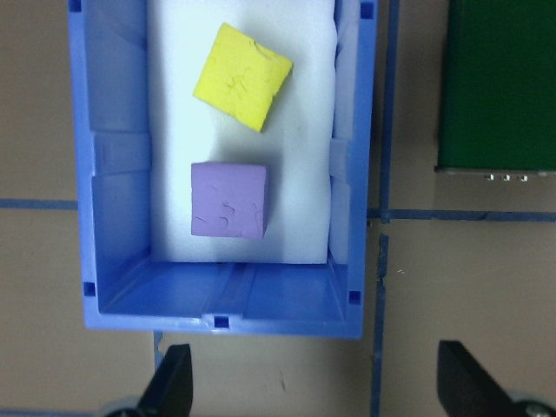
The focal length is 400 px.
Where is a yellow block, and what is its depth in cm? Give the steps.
Position in the image: (241, 76)
Edge pixels: (207, 58), (275, 96)
Size in the image = sqrt((275 - 207)^2 + (96 - 58)^2) = 78 px
Real size: about 5.9 cm
Distance = focal length * real size / size in the image = 400 * 5.9 / 78 = 30.3 cm
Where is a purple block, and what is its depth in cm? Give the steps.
Position in the image: (229, 199)
Edge pixels: (226, 237), (231, 163)
Size in the image = sqrt((231 - 226)^2 + (237 - 163)^2) = 74 px
Real size: about 6.0 cm
Distance = focal length * real size / size in the image = 400 * 6.0 / 74 = 32.4 cm
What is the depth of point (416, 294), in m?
0.427
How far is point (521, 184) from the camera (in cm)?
40.6
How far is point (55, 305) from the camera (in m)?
0.442
